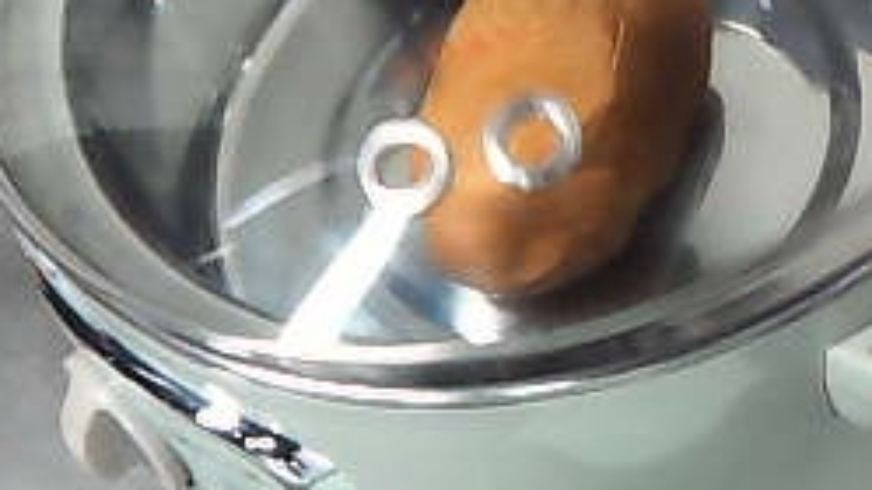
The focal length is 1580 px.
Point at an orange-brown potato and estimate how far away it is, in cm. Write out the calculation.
Pixel: (593, 12)
Opposite edges: (440, 63), (684, 151)
Span in pixels = √((684 − 440)² + (151 − 63)²) = 259 px
Real span ≈ 5.9 cm
Depth = focal length × real span ÷ span in pixels = 1580 × 5.9 ÷ 259 = 36.0 cm
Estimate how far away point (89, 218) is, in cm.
32.8
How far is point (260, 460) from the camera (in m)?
0.312
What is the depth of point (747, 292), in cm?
26.3
